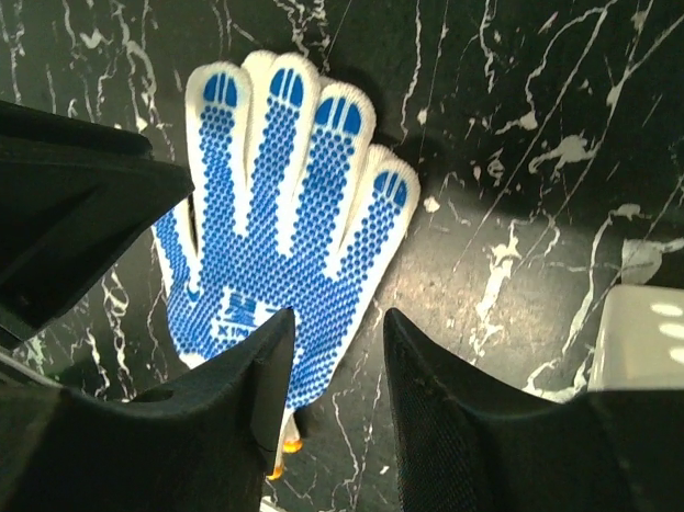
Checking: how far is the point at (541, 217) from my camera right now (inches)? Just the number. 6.5
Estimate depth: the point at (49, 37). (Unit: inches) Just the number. 9.8
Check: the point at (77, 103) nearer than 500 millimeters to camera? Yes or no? Yes
